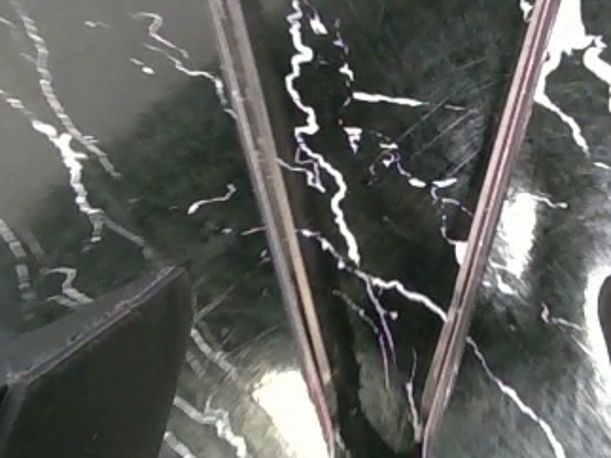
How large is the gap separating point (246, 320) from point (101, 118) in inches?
2.57

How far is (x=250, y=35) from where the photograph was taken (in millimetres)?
191

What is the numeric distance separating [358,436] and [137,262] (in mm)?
74

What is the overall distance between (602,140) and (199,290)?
11.1 cm

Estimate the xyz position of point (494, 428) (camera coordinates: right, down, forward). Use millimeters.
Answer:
(49, 52, 190)

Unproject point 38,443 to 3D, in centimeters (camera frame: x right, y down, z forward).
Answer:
(-3.2, 2.6, 9.6)

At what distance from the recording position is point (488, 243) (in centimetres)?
18.6

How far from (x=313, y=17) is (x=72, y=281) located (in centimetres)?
9.4

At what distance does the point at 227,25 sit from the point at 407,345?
9.5cm

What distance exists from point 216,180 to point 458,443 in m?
0.094

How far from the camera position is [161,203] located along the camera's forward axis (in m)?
0.200

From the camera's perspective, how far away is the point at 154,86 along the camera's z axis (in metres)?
0.197

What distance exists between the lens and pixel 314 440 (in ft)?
0.653

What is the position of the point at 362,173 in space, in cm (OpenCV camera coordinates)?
(1.5, -1.4, 19.0)

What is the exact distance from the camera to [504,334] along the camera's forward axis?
0.187 m

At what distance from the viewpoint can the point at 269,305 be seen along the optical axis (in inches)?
7.77

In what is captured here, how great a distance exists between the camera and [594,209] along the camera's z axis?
18.0 centimetres

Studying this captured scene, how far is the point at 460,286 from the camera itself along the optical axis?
188 millimetres

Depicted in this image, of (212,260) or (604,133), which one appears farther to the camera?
(212,260)
